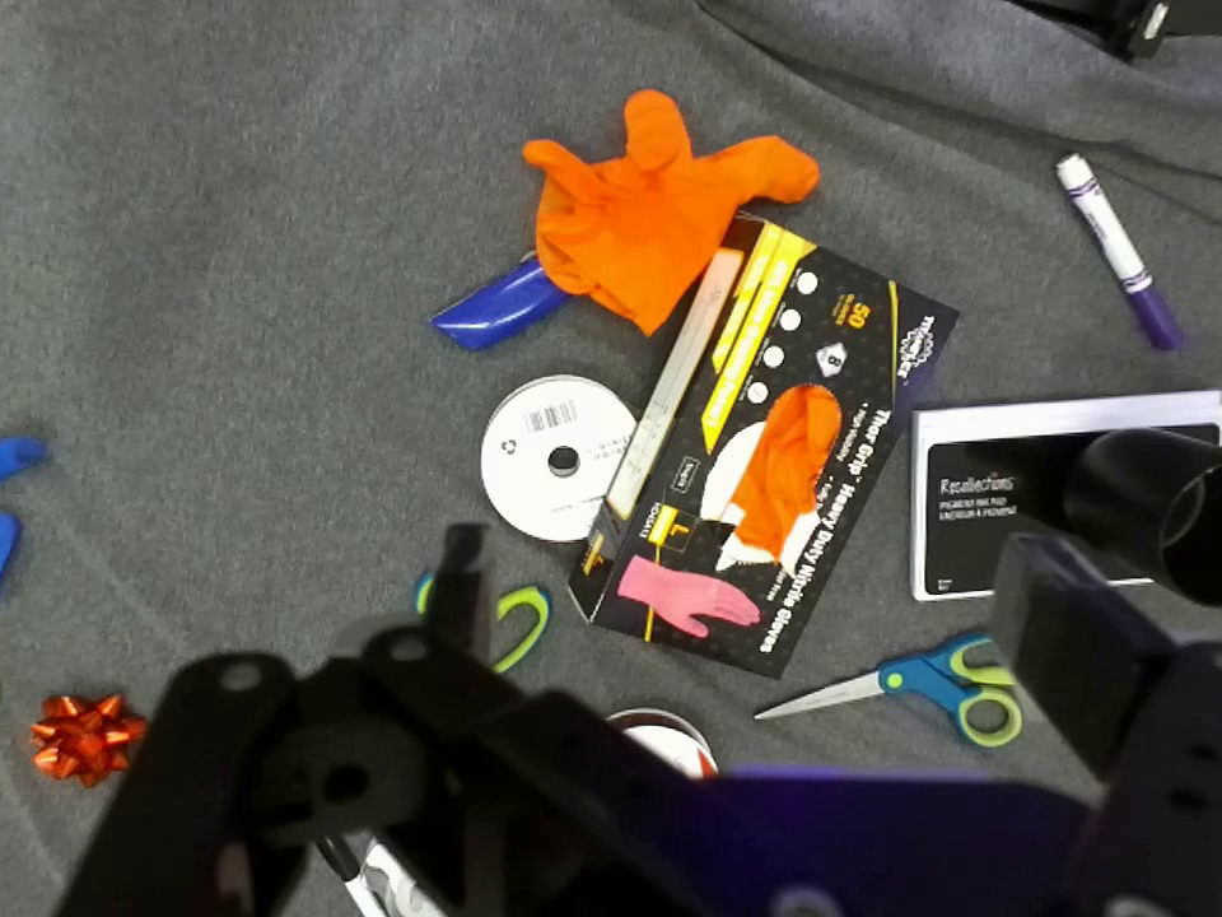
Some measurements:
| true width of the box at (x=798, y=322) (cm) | 14 |
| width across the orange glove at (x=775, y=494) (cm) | 4 |
